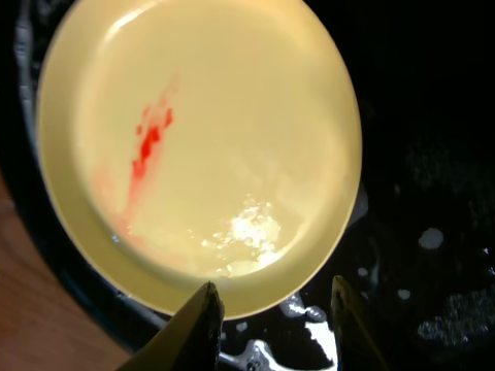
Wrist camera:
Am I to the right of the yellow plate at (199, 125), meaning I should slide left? yes
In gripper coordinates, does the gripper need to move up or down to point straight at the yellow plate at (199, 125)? up
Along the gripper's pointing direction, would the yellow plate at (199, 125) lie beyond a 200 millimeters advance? no
